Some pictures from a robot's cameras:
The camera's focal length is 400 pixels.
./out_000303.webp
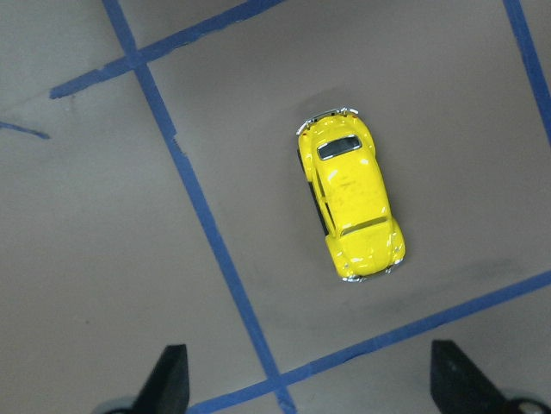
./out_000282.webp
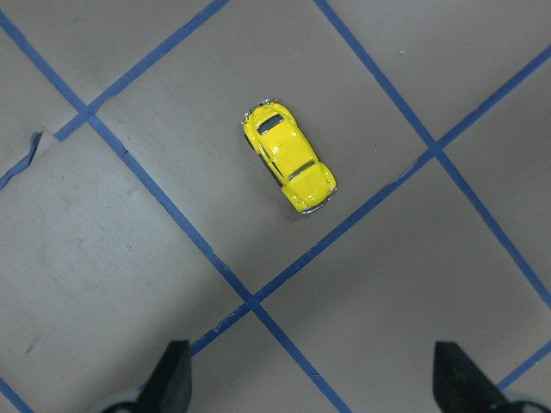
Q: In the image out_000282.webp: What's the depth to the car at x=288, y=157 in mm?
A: 353 millimeters
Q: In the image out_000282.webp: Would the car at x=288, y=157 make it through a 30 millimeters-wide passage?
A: no
